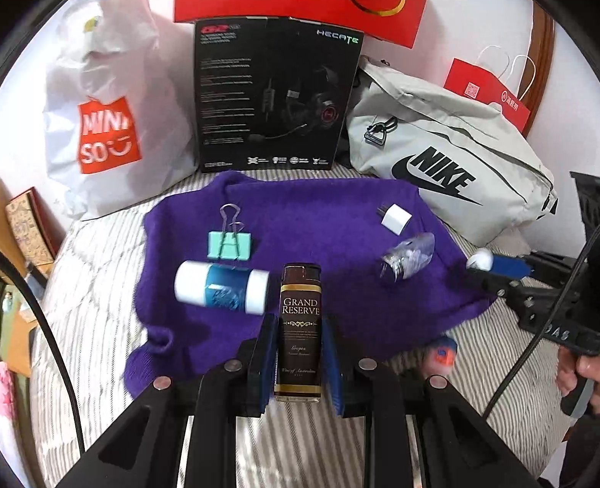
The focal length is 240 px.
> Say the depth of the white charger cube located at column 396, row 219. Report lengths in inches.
It's roughly 10.7 in from the lens.
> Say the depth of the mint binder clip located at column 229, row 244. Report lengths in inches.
It's roughly 8.8 in from the lens.
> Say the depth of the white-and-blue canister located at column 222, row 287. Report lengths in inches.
It's roughly 6.7 in from the lens.
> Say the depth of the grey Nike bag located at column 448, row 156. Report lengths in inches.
It's roughly 10.6 in from the lens.
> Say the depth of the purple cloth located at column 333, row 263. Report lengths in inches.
It's roughly 9.5 in from the lens.
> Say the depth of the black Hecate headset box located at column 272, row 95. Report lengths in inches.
It's roughly 10.2 in from the lens.
